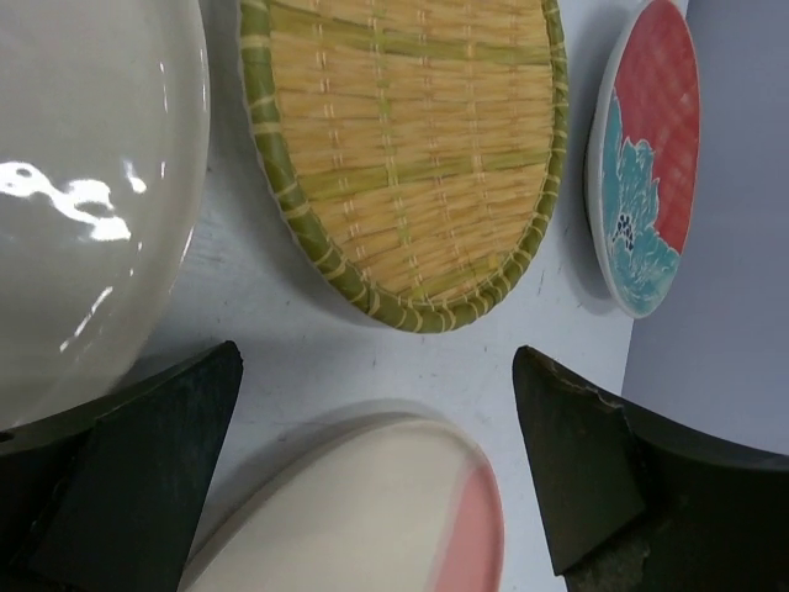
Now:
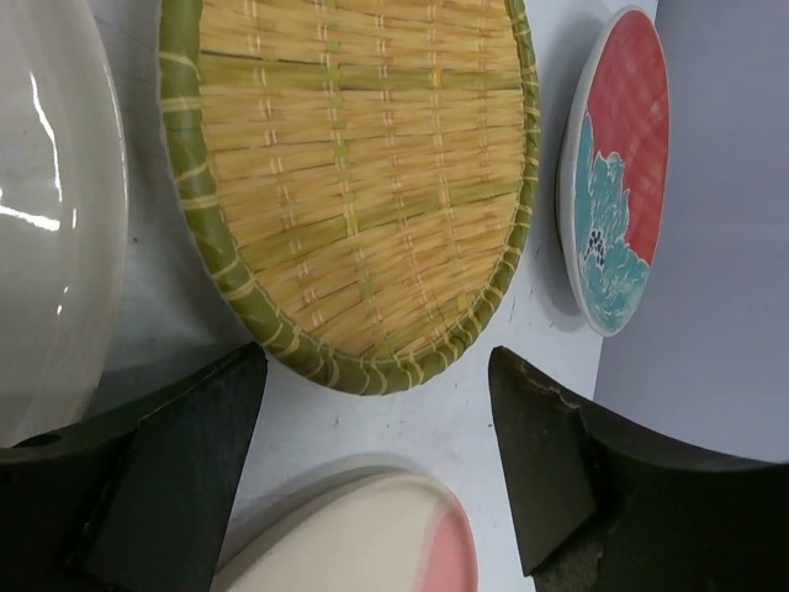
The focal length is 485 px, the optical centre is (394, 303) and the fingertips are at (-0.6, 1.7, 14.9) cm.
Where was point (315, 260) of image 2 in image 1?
[360, 201]
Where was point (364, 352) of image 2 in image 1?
[401, 291]
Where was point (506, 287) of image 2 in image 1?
[534, 251]
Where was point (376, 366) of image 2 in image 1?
[412, 306]
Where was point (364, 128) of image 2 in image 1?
[405, 90]
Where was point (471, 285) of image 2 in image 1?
[501, 246]
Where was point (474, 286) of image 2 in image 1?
[503, 248]
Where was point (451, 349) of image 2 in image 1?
[482, 302]
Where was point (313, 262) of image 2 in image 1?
[358, 202]
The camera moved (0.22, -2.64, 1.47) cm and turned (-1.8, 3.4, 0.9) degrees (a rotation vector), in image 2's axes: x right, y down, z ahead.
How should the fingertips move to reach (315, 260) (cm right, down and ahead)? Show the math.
Match in image 1: (360, 201)
Lens distortion: small
With the camera's turn undone = (360, 201) rotated by (1.8, -3.4, -0.9) degrees = (329, 185)
Parallax in y = 185 - 260 = -75 px
Pixels from centre = 185 - 303 = -118 px
Depth = (focal length * move down - pixels from centre * move ahead) / parallax = (485 * (-2.64) - (-118) * 1.47) / (-75) = (-1280.4 - (-173.46)) / (-75) = -1106.94 / (-75) = 14.8 cm
Right of the camera = (x - centre x) * depth / focal length = (315 - 394) * 14.8 / 485 = -2.4 cm
Down from the camera = (y - centre y) * depth / focal length = (260 - 303) * 14.8 / 485 = -1.3 cm
Offset = (right, down, depth) - fingertips = (-2.4, -1.3, 14.8) - (-0.6, 1.7, 14.9) = (-1.8, -3.0, -0.1) cm
If I closed now, would that point be between the fingertips? no
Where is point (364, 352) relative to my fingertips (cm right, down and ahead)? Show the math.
Match in image 1: (401, 291)
Lens distortion: small
With the camera's turn undone = (401, 291) rotated by (1.8, -3.4, -0.9) degrees = (372, 276)
Parallax in y = 276 - 352 = -76 px
Pixels from centre = 276 - 303 = -27 px
Depth = (focal length * move down - pixels from centre * move ahead) / parallax = (485 * (-2.64) - (-27) * 1.47) / (-76) = (-1280.4 - (-39.69)) / (-76) = -1240.71 / (-76) = 16.3 cm
Right of the camera = (x - centre x) * depth / focal length = (364 - 394) * 16.3 / 485 = -1.0 cm
Down from the camera = (y - centre y) * depth / focal length = (352 - 303) * 16.3 / 485 = 1.6 cm
Offset = (right, down, depth) - fingertips = (-1.0, 1.6, 16.3) - (-0.6, 1.7, 14.9) = (-0.4, -0.1, 1.4) cm
If I closed now, would that point be between the fingertips? maybe
